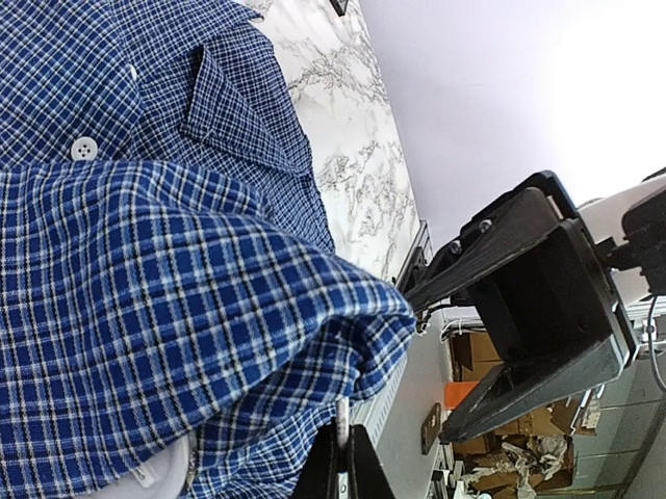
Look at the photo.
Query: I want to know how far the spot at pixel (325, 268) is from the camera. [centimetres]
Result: Somewhere near 8.5 cm.
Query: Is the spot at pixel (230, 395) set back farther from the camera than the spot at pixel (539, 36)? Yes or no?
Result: no
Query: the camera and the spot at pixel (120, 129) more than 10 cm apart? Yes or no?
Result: yes
